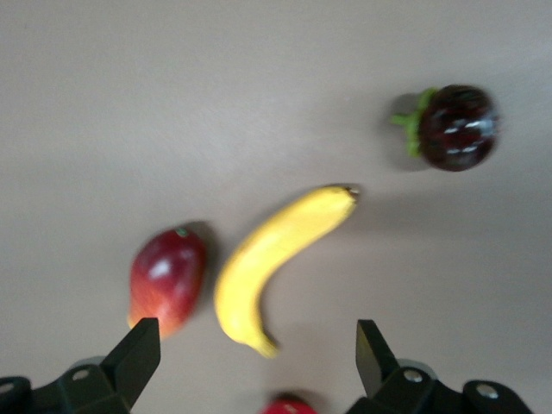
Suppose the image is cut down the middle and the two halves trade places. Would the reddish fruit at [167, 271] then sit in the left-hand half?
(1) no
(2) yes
1
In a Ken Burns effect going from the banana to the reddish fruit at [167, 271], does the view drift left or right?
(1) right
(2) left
2
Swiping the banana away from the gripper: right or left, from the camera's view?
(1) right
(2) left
1
